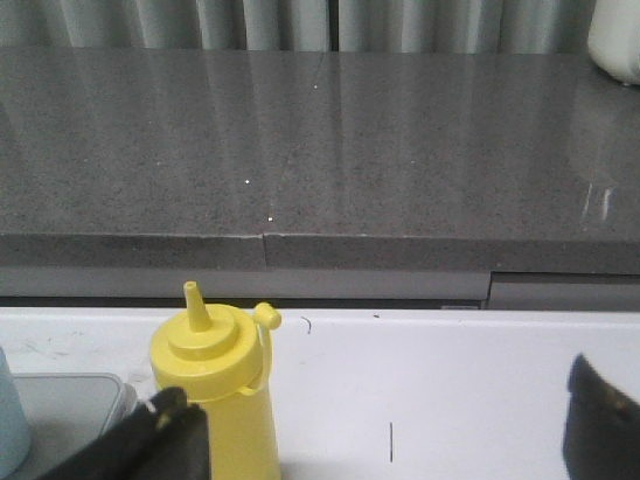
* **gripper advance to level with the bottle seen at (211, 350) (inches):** 6.8
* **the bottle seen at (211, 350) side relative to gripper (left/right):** left
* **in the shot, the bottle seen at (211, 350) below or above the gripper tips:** above
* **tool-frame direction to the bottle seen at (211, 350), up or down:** down
